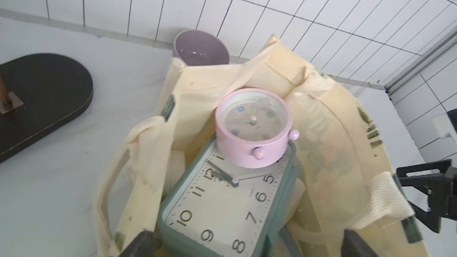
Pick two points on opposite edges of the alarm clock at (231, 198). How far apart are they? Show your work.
Real span ≈ 10.4 cm
Edges: (186, 170), (279, 228)
Span in the image = √((279 - 186)² + (228 - 170)²) = 110 px
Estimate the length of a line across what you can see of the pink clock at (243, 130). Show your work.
Real span ≈ 8.5 cm
Edges: (216, 141), (291, 113)
Span in the image = √((291 - 216)² + (141 - 113)²) = 80 px
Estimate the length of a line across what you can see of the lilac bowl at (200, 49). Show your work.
Real span ≈ 10.7 cm
Edges: (173, 47), (226, 47)
Span in the image = 226 - 173 = 53 px
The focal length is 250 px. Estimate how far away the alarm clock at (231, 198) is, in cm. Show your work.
Depth = focal length · real span / span in the image = 250 · 10.4 / 110 = 23.6 cm
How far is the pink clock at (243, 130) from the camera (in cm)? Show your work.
Depth = focal length · real span / span in the image = 250 · 8.5 / 80 = 26.6 cm
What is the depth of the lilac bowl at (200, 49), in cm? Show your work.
Depth = focal length · real span / span in the image = 250 · 10.7 / 53 = 50.5 cm
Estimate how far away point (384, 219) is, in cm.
22.0
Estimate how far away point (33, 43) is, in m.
0.421
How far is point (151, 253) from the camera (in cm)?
9.1
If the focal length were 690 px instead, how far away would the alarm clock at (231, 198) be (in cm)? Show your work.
Depth = focal length · real span / span in the image = 690 · 10.4 / 110 = 65.2 cm
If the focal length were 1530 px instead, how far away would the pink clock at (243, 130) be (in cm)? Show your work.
Depth = focal length · real span / span in the image = 1530 · 8.5 / 80 = 162.6 cm
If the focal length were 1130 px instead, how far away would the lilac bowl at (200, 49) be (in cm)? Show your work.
Depth = focal length · real span / span in the image = 1130 · 10.7 / 53 = 228.1 cm
